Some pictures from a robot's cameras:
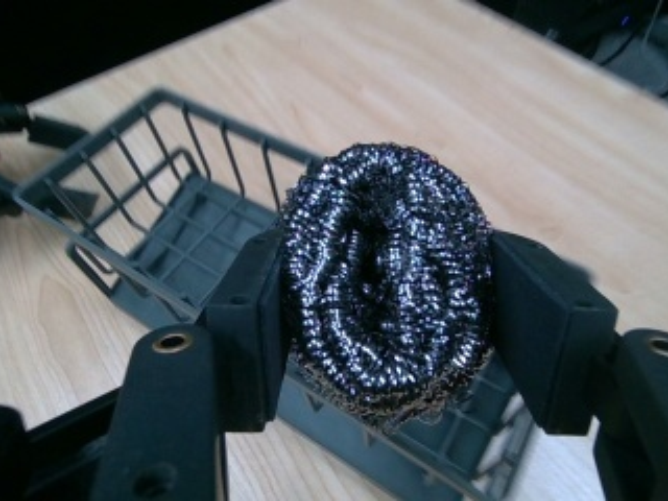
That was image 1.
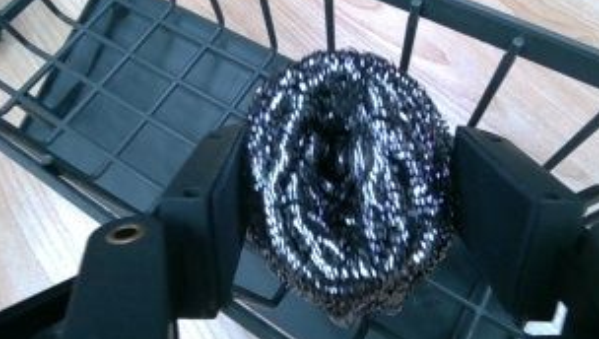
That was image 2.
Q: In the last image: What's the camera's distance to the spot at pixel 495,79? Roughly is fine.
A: 11 centimetres.
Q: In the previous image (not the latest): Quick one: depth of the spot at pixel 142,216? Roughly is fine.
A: 33 centimetres.
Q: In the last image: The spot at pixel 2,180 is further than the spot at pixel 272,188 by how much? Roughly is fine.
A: 13 centimetres.
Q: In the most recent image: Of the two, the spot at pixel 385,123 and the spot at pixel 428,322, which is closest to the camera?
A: The spot at pixel 385,123.
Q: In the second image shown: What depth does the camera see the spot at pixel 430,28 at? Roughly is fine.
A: 22 centimetres.
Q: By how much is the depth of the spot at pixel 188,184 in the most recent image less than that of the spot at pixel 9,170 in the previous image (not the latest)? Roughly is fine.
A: 30 centimetres.
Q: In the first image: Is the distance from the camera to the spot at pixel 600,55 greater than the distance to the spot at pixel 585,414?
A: Yes.
